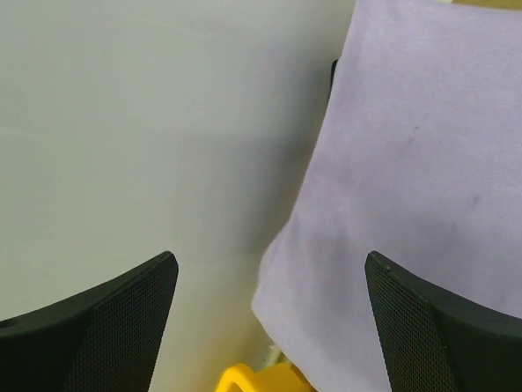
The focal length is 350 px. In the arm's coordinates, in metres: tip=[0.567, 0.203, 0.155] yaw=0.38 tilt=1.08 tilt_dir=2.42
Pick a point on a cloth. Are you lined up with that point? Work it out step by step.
Cloth: at (435, 172)
Where the gripper would land if lowered straight down: (343, 250)
Error right in the image ≈ 0.052 m
Error up in the image ≈ 0.038 m
Image right, in the arm's axes = (cos(yaw), sin(yaw)) = (cos(0.38), sin(0.38)) = (0.929, 0.371)
Image up, in the arm's axes = (-sin(yaw), cos(yaw)) = (-0.371, 0.929)
Move = error right * image right + error up * image up = 0.052 * (0.929, 0.371) + 0.038 * (-0.371, 0.929) = (0.034, 0.055) m
Target = tip + move = (0.567, 0.203) + (0.034, 0.055) = (0.601, 0.258) m
Length of the move = sqrt(0.034^2 + 0.055^2) = 0.065 m
Lined up (within 0.02 m)? 0.065 >= 0.02, so no
